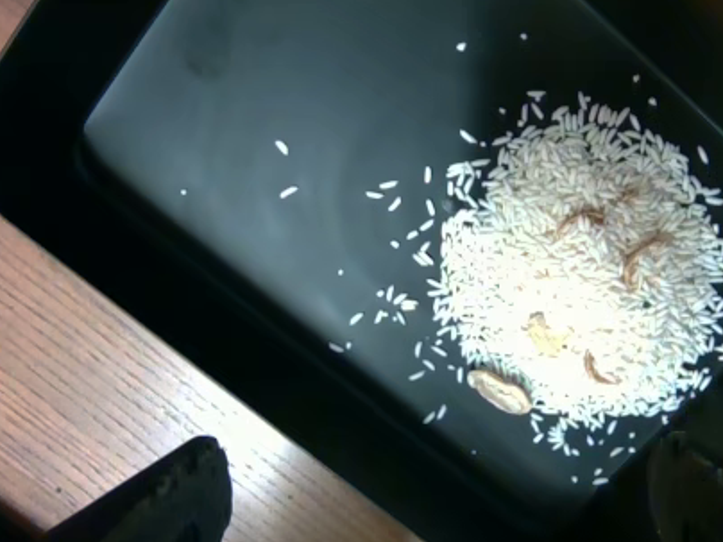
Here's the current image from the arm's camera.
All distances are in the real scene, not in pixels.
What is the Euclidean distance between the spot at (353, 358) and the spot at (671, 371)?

About 125 mm.

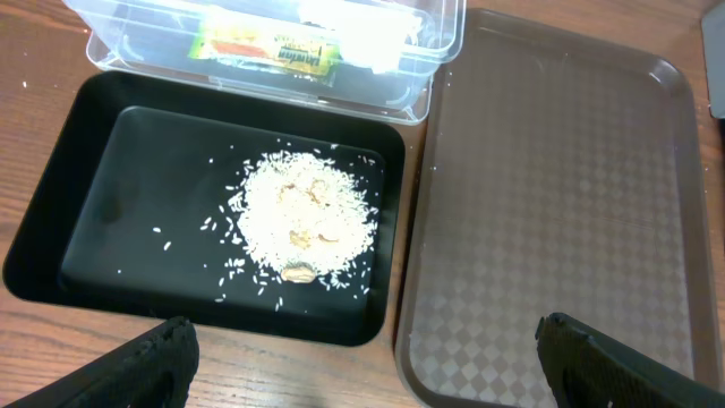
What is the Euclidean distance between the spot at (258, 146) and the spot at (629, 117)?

About 403 mm.

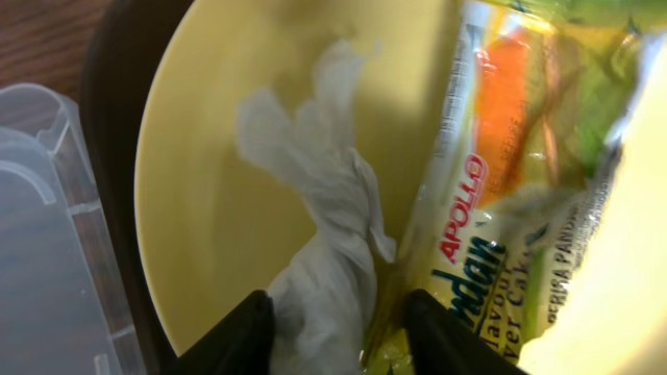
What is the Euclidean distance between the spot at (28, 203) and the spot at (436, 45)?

About 155 mm.

